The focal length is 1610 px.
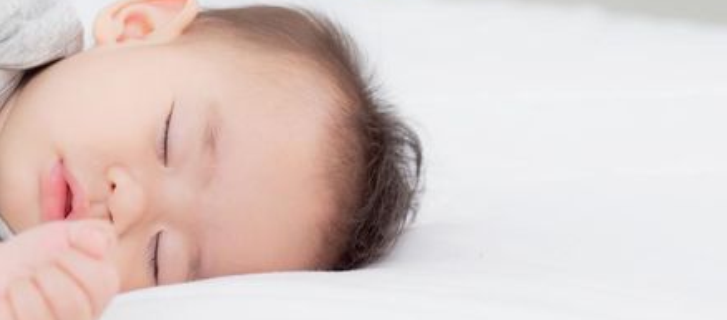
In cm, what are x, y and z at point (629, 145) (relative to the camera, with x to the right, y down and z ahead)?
(23, -1, 139)

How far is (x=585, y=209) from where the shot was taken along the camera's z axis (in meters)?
1.20

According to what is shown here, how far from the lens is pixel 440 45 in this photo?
1.79 meters

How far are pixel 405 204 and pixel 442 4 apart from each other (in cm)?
95

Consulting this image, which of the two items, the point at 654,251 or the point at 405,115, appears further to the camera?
the point at 405,115

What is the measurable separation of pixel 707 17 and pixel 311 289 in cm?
267

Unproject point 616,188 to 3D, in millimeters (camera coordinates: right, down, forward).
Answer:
(197, 22, 1265)

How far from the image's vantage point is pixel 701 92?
5.15 ft

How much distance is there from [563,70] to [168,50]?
64cm

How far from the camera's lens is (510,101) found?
154 centimetres

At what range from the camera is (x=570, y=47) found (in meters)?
1.79

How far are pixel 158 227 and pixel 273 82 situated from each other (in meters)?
0.13

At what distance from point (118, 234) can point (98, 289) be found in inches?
10.5

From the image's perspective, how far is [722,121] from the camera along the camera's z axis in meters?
1.47

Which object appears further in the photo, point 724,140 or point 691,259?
point 724,140

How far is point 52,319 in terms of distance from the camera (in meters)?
0.73

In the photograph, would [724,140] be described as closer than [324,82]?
No

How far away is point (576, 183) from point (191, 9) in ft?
1.11

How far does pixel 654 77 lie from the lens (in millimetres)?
1615

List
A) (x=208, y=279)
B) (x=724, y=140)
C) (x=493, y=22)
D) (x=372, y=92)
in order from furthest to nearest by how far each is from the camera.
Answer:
(x=493, y=22)
(x=724, y=140)
(x=372, y=92)
(x=208, y=279)

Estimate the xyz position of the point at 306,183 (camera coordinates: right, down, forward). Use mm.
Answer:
(-38, 15, 1062)

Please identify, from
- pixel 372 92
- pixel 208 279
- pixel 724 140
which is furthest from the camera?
pixel 724 140

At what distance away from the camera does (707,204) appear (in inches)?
47.7
